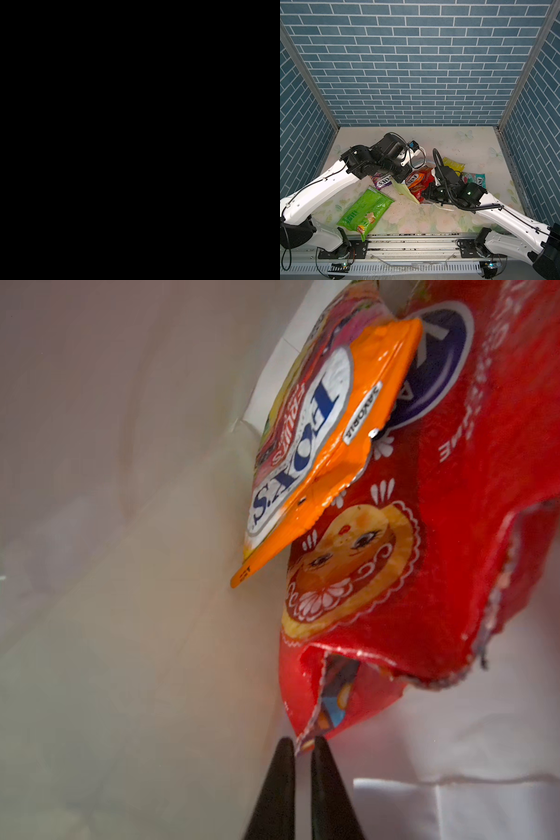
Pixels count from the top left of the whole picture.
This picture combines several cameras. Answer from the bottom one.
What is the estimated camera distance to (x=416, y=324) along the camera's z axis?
0.341 feet

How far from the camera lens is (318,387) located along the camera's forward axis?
14.0 centimetres

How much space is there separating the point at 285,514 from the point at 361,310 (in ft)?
0.294

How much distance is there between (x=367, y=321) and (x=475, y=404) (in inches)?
2.43

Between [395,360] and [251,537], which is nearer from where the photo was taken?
[395,360]

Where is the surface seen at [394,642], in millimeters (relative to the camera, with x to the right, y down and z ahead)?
(30, 21, 81)

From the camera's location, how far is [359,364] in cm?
11.9

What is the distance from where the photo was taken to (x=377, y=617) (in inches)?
3.54

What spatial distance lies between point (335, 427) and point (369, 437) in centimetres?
1.7

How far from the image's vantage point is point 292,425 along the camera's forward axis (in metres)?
0.164

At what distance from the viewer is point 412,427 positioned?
0.394 feet

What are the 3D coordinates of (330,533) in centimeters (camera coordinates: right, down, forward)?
(2.3, -1.0, 13.7)

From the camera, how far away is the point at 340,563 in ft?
0.388

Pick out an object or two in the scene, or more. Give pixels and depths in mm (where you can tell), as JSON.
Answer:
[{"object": "red pack", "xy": [522, 475]}, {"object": "orange pack", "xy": [325, 440], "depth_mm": 129}]

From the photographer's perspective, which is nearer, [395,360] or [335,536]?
[395,360]

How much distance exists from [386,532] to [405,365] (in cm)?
5.2

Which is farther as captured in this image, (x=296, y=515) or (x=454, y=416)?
(x=296, y=515)

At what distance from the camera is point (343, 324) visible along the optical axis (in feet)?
0.476
